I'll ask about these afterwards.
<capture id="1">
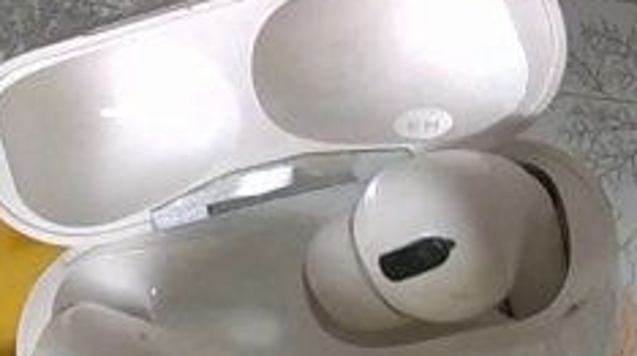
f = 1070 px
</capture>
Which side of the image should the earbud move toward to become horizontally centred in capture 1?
left
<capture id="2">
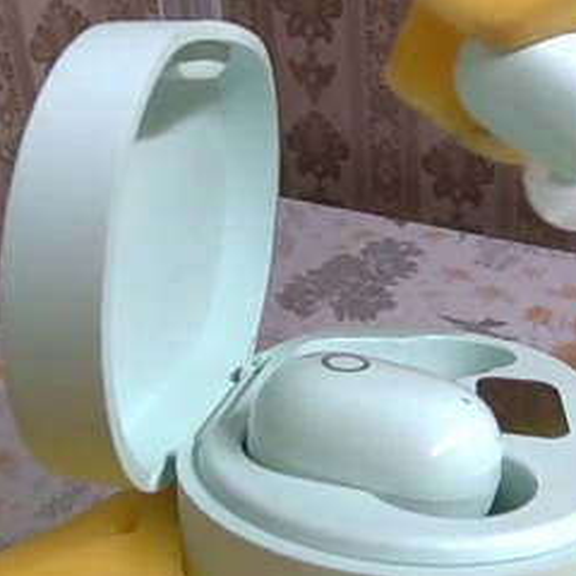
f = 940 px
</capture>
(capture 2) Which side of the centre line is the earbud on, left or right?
right
